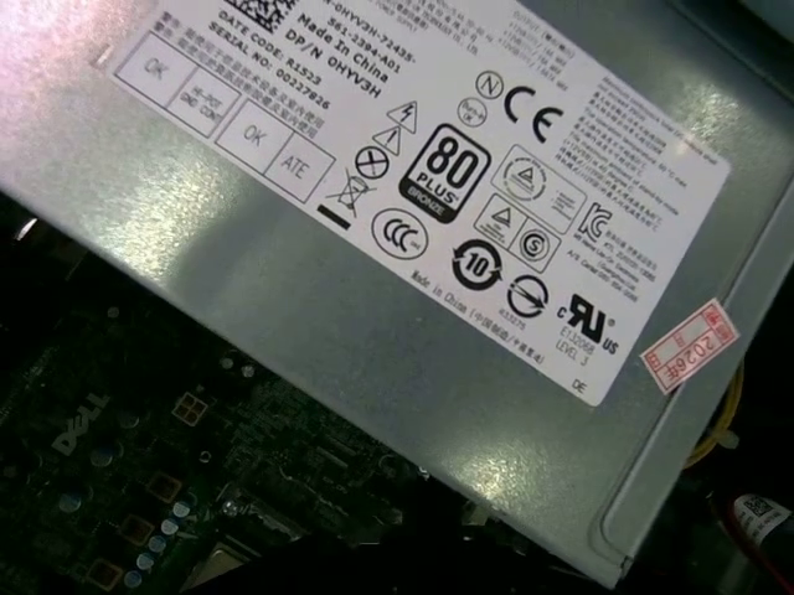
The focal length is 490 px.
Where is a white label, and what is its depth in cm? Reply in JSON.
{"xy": [759, 515], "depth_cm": 16.3}
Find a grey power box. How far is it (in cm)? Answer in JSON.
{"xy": [444, 210], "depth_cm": 6.6}
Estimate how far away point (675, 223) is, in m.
0.072
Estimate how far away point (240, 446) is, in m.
0.196
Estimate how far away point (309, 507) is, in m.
0.198
